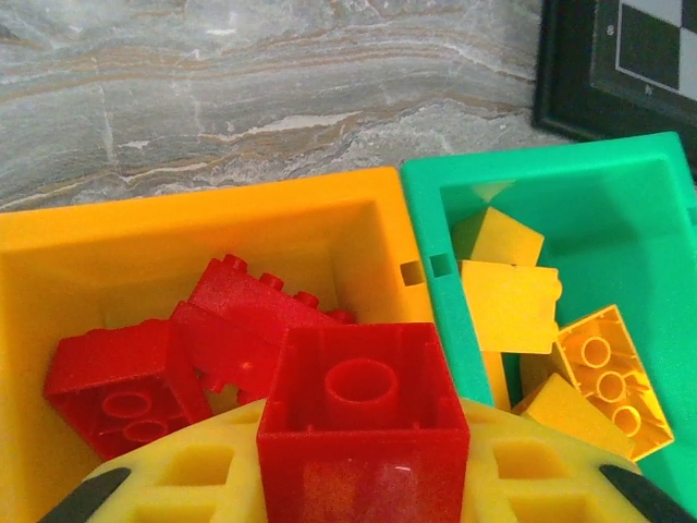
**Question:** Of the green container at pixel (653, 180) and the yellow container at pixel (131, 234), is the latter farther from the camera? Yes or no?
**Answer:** no

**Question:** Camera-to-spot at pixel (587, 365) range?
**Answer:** about 0.180 m

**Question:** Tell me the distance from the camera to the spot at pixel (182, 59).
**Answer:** about 0.202 m

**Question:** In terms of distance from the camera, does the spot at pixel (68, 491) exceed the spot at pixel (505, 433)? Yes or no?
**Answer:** yes

